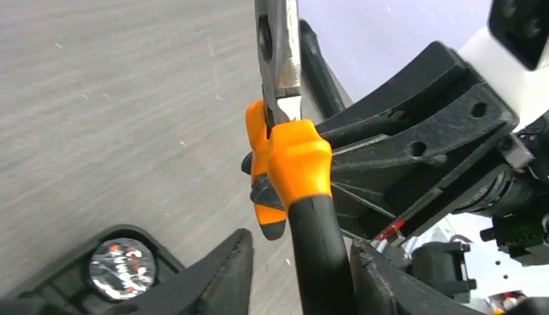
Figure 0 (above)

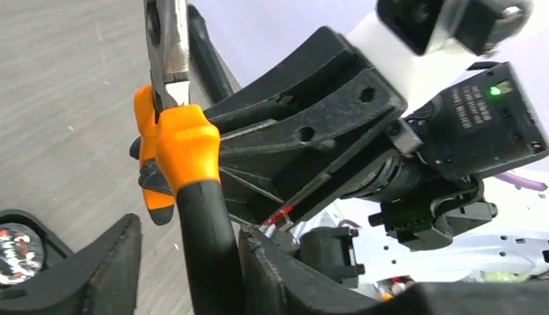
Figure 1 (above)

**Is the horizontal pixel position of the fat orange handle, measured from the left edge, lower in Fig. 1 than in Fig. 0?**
yes

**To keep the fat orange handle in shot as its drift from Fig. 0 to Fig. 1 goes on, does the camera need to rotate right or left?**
left

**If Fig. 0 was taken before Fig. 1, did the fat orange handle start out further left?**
no

